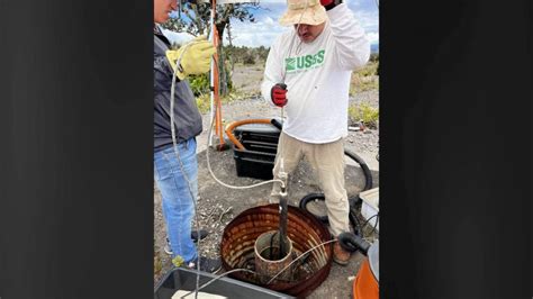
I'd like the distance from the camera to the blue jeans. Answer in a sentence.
The camera is separated from the blue jeans by 2.63 meters.

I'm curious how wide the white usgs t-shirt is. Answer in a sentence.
For the white usgs t-shirt, the width is 0.53 meters.

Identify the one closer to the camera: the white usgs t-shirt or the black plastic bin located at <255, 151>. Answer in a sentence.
Comparing how far the white usgs t-shirt and the black plastic bin located at <255, 151> are from the camera, the nearer is the white usgs t-shirt.

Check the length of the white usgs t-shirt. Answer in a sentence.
Taking its longest dimension, the white usgs t-shirt measures about 0.88 meters.

